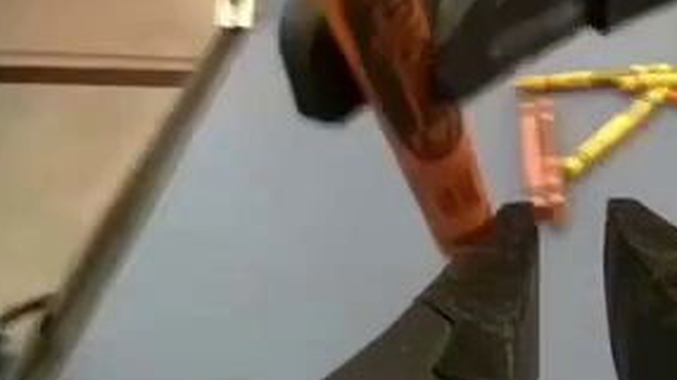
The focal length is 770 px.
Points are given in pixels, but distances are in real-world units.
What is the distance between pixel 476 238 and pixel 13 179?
1772 millimetres

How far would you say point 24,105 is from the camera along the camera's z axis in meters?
1.936

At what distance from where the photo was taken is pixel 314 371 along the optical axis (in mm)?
323

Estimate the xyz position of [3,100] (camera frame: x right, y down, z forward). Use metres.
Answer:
(-0.762, -0.214, 1.957)

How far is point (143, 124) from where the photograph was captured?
181.1 cm

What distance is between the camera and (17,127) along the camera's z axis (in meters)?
1.873

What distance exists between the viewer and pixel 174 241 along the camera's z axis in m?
0.390

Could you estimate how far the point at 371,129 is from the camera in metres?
0.429

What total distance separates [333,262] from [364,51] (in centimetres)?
30.2

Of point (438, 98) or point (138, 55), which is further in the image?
point (138, 55)

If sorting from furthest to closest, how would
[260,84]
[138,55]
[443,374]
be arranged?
1. [138,55]
2. [260,84]
3. [443,374]

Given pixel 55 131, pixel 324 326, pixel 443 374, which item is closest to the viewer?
pixel 443 374

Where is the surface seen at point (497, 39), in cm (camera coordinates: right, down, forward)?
(1.6, -1.5, 7.3)

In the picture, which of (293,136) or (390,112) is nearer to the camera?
(390,112)

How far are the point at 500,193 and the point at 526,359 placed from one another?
0.306 metres

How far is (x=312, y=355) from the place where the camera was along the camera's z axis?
330 mm

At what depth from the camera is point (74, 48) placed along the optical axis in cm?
209.0

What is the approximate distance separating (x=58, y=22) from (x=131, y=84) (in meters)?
0.424

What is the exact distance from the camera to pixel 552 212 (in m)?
0.355

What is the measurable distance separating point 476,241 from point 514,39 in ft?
0.085

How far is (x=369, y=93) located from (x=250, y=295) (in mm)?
295

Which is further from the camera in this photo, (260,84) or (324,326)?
(260,84)

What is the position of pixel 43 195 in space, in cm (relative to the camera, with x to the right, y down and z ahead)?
(-56.8, 0.6, 167.0)
